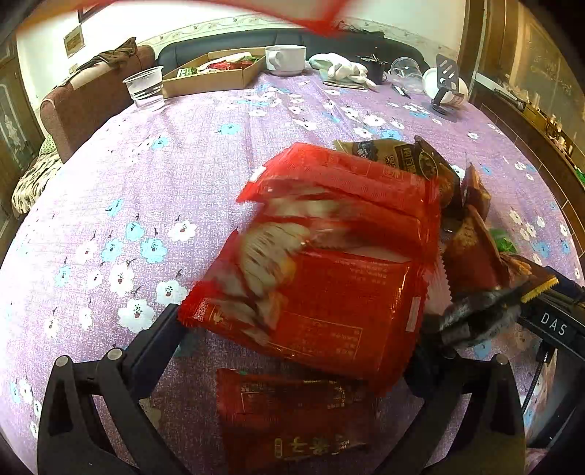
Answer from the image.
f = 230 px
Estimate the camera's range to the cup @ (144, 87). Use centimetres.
25.7 centimetres.
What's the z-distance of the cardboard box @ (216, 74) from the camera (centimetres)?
29.3 centimetres.
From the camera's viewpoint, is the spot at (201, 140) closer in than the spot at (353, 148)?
No.
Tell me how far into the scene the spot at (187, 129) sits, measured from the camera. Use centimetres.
22.5 centimetres.
